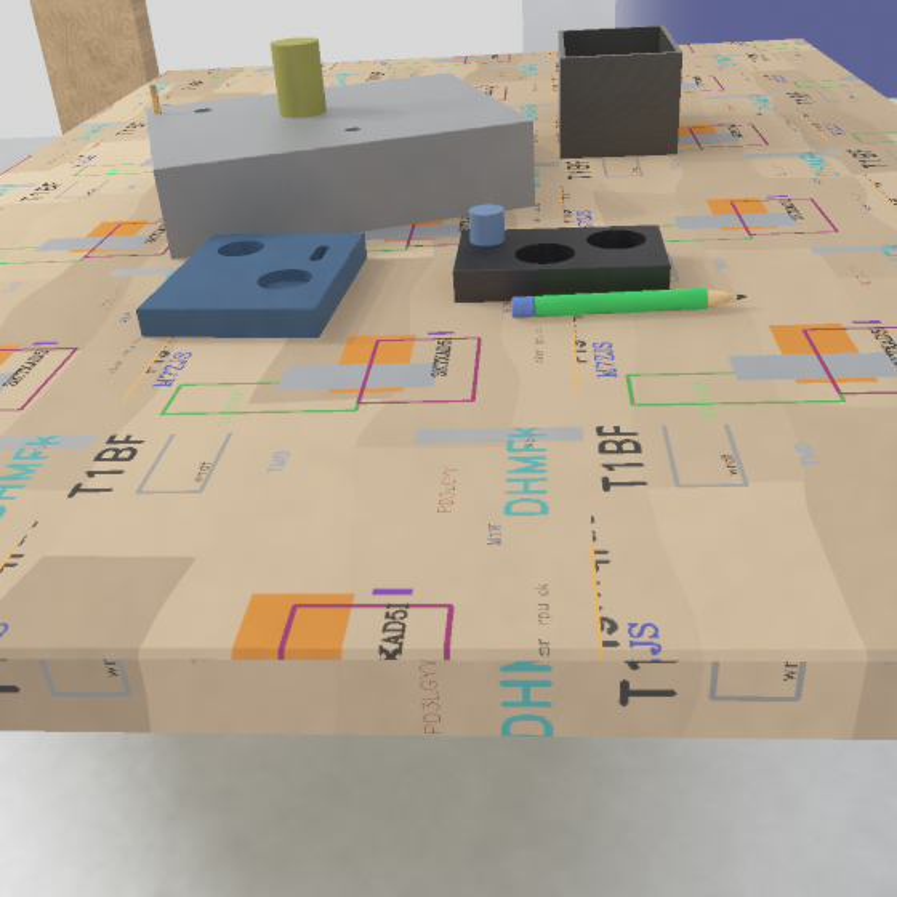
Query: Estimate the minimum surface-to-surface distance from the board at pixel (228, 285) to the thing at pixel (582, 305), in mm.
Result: approximately 78 millimeters
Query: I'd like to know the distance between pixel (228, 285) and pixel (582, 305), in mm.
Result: approximately 154 millimeters
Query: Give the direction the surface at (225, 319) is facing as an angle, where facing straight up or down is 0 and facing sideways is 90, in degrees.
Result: approximately 90 deg
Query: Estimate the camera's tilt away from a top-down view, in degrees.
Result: approximately 60 deg
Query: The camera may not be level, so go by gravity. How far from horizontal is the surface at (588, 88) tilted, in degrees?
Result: approximately 90 deg
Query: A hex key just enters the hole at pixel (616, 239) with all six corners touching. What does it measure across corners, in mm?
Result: approximately 27 millimeters
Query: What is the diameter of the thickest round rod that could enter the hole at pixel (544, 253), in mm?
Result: approximately 27 millimeters
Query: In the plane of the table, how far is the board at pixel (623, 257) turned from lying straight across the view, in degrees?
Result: approximately 5 deg
